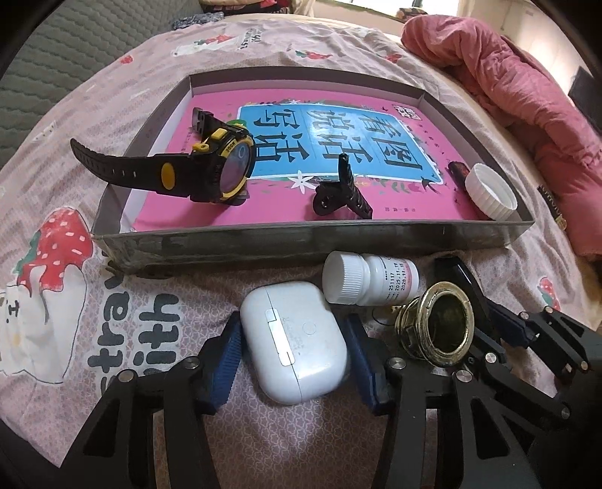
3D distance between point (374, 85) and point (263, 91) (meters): 0.138
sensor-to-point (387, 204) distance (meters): 0.140
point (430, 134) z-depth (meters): 0.203
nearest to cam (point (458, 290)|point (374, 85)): point (458, 290)
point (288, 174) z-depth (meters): 0.144
